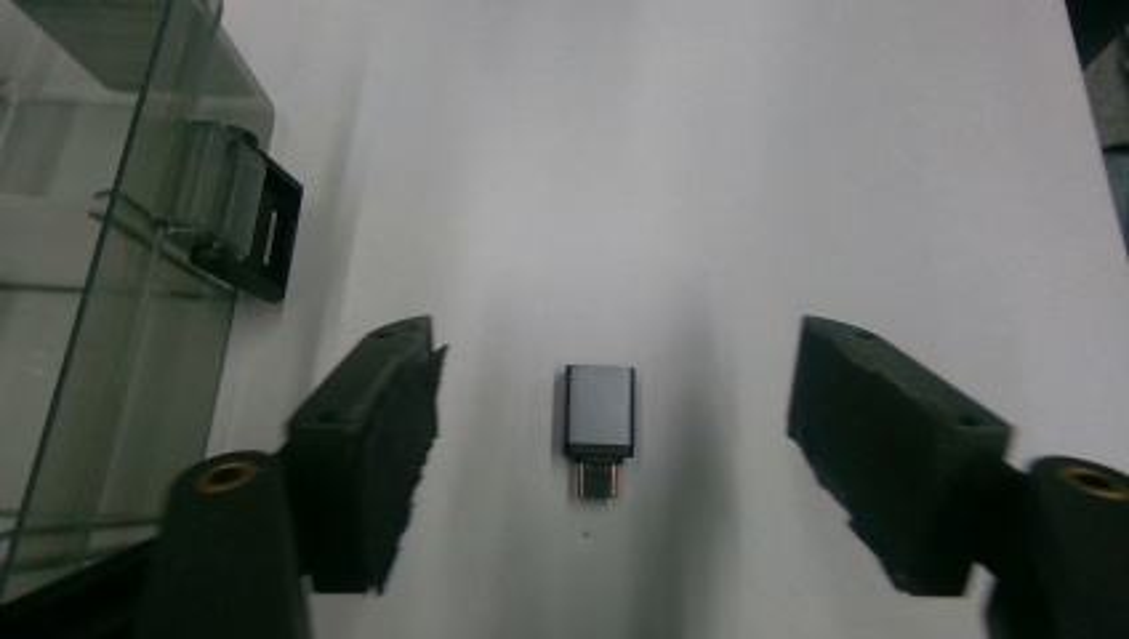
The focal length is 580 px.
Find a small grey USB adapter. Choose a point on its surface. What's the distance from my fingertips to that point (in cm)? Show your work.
Where the fingertips would meet: at (613, 357), depth ≈ 11.4 cm
Small grey USB adapter: at (597, 384), depth ≈ 11.8 cm
Ahead = object depth - fingertip depth = 11.8 - 11.4 = 0.4 cm
Right of the fingertips ≈ -0.3 cm
Down from the fingertips ≈ 0.6 cm
Total distance = sqrt(ahead^2 + right^2 + down^2) = sqrt(0.4^2 + (-0.3)^2 + 0.6^2) = 0.8 cm
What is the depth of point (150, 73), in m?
0.09
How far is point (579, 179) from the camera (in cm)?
14.0
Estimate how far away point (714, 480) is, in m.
0.12
